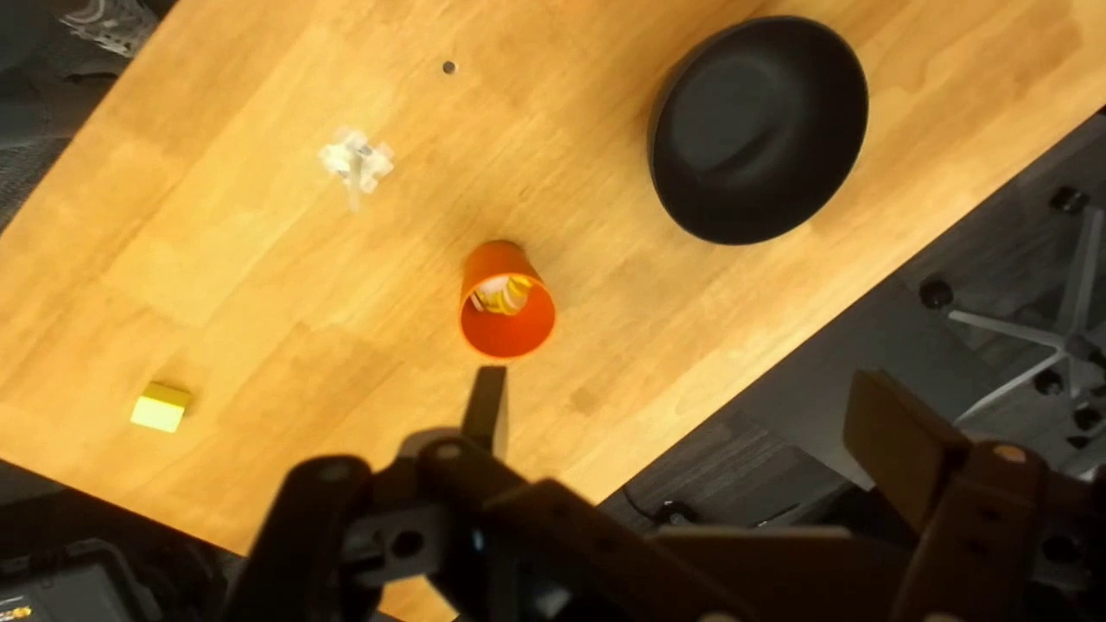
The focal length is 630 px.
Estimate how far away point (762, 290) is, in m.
0.621
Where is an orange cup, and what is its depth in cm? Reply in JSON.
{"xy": [505, 335], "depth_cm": 52.2}
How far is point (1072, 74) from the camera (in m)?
0.559
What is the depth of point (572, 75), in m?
0.482
